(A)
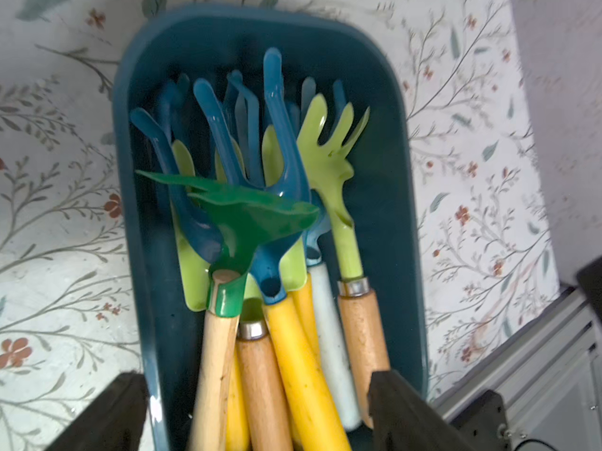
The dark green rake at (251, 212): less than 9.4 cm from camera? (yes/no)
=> no
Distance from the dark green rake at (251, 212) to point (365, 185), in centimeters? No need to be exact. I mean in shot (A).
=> It's about 9 cm.
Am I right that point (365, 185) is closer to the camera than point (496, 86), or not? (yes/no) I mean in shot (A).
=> yes
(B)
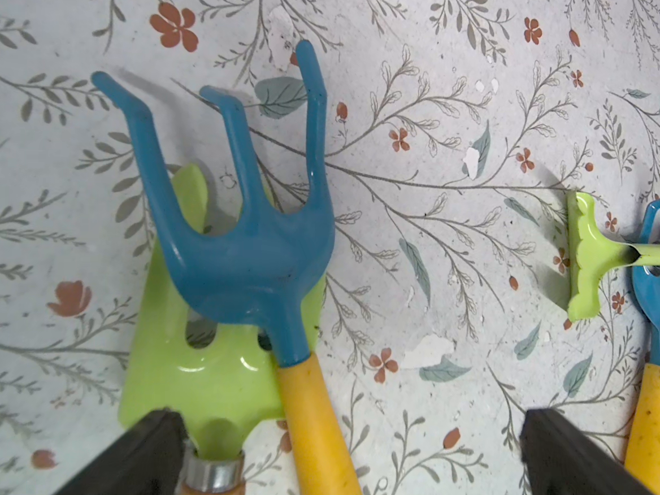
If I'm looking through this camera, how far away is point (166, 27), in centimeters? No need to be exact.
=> Maybe 15 cm.
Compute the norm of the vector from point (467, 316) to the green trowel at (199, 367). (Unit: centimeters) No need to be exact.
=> Approximately 13 cm.
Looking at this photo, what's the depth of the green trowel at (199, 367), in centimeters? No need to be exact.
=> Maybe 14 cm.
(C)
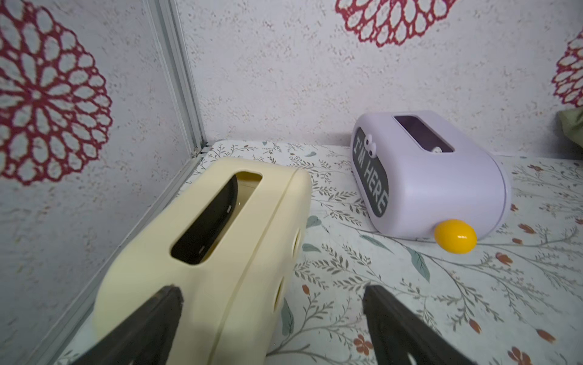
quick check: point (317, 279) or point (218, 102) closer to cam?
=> Point (317, 279) sits closer.
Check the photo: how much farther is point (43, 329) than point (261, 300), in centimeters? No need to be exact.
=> Roughly 10 cm.
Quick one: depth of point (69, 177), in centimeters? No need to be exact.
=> I'd say 24 cm.
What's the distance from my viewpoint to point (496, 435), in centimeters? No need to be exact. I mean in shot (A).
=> Roughly 35 cm.
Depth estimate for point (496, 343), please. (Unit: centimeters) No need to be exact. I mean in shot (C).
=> Approximately 17 cm.
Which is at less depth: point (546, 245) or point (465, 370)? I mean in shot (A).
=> Point (465, 370), it seems.
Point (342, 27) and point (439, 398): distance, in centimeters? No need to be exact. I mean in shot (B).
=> 17 cm
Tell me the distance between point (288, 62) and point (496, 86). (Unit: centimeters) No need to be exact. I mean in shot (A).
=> Roughly 27 cm.
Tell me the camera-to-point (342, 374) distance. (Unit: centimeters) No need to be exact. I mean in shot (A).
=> 21 cm or so.
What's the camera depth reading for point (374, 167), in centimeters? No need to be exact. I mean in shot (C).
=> Approximately 26 cm.
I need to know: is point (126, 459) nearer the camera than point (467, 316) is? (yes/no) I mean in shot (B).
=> yes
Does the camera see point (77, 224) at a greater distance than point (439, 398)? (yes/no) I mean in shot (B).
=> no
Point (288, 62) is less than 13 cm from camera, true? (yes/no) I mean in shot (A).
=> no
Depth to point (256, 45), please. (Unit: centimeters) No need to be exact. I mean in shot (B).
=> I'd estimate 16 cm.
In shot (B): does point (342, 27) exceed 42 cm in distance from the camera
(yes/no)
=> no
